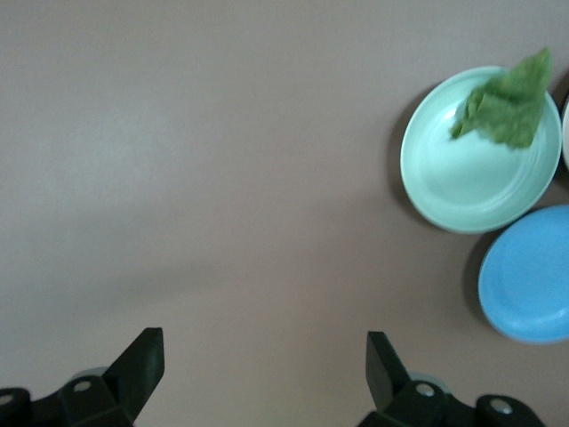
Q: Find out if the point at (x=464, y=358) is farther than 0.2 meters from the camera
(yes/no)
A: Yes
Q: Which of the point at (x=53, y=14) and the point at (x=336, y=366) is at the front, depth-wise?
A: point at (x=53, y=14)
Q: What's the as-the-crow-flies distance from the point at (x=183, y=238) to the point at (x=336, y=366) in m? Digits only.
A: 0.30
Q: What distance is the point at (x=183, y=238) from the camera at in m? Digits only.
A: 0.47
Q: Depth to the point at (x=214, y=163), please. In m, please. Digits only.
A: 0.45
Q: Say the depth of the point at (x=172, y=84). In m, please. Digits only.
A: 0.42
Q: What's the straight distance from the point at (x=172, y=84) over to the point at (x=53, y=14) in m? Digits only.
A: 0.15
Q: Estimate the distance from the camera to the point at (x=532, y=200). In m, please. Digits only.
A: 0.44
